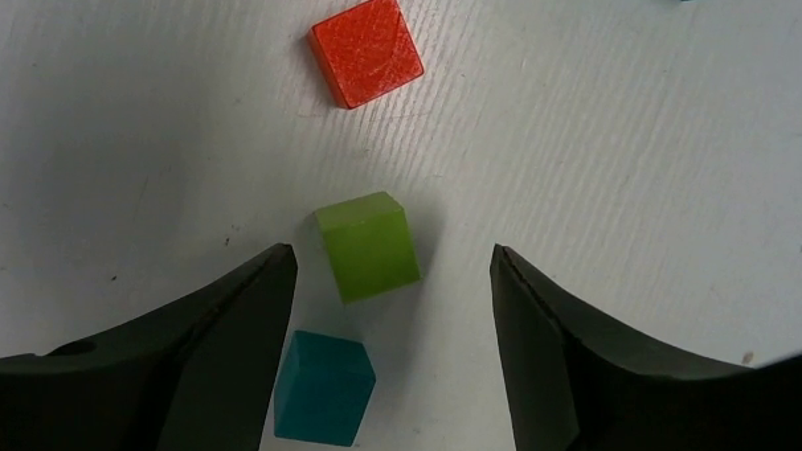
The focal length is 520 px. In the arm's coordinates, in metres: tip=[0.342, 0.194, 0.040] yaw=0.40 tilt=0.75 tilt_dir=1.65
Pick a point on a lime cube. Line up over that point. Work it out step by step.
Lime cube: pixel (369, 246)
Going straight down, the gripper lands at: (387, 253)
Error right in the image ≈ -0.005 m
Error up in the image ≈ 0.003 m
Image right, in the arm's axes = (cos(yaw), sin(yaw)) = (cos(0.40), sin(0.40)) = (0.921, 0.389)
Image up, in the arm's axes = (-sin(yaw), cos(yaw)) = (-0.389, 0.921)
Move = error right × image right + error up × image up = -0.005 × (0.921, 0.389) + 0.003 × (-0.389, 0.921) = (-0.006, 0.001) m
New position = tip + move = (0.342, 0.194) + (-0.006, 0.001) = (0.336, 0.195) m
Distance to move = √((-0.006)² + 0.001²) = 0.006 m
Lined up before the move (within 0.02 m)? 0.006 < 0.02, so yes
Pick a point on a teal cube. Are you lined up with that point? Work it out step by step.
Teal cube: pixel (323, 388)
Going straight down, the gripper lands at: (387, 253)
Error right in the image ≈ -0.020 m
Error up in the image ≈ -0.042 m
Image right, in the arm's axes = (cos(yaw), sin(yaw)) = (cos(0.40), sin(0.40)) = (0.921, 0.389)
Image up, in the arm's axes = (-sin(yaw), cos(yaw)) = (-0.389, 0.921)
Move = error right × image right + error up × image up = -0.020 × (0.921, 0.389) + (-0.042) × (-0.389, 0.921) = (-0.002, -0.046) m
New position = tip + move = (0.342, 0.194) + (-0.002, -0.046) = (0.340, 0.148) m
Distance to move = √((-0.002)² + (-0.046)²) = 0.046 m
Lined up (within 0.02 m)? 0.046 ≥ 0.02, so no
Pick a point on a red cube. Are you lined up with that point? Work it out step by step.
Red cube: pixel (368, 49)
Going straight down, the gripper lands at: (387, 253)
Error right in the image ≈ -0.006 m
Error up in the image ≈ 0.059 m
Image right, in the arm's axes = (cos(yaw), sin(yaw)) = (cos(0.40), sin(0.40)) = (0.921, 0.389)
Image up, in the arm's axes = (-sin(yaw), cos(yaw)) = (-0.389, 0.921)
Move = error right × image right + error up × image up = -0.006 × (0.921, 0.389) + 0.059 × (-0.389, 0.921) = (-0.028, 0.052) m
New position = tip + move = (0.342, 0.194) + (-0.028, 0.052) = (0.314, 0.246) m
Distance to move = √((-0.028)² + 0.052²) = 0.059 m
Lined up (within 0.02 m)? 0.059 ≥ 0.02, so no
